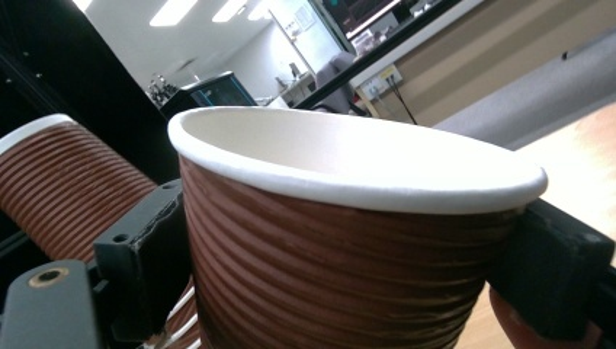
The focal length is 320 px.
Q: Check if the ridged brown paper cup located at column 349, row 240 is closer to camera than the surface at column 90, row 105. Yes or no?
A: Yes.
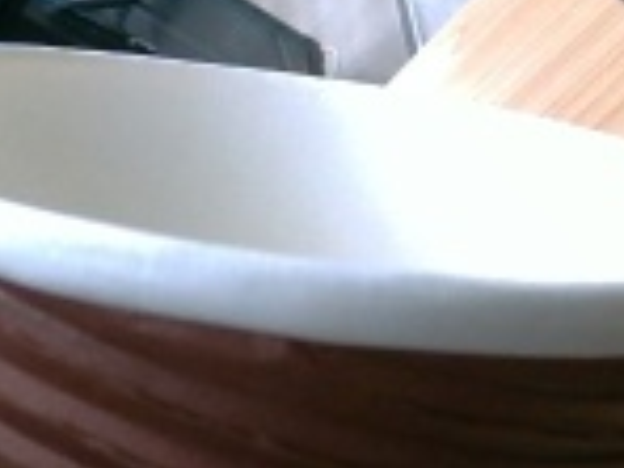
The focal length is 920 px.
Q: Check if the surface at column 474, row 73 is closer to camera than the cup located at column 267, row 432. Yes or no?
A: No.
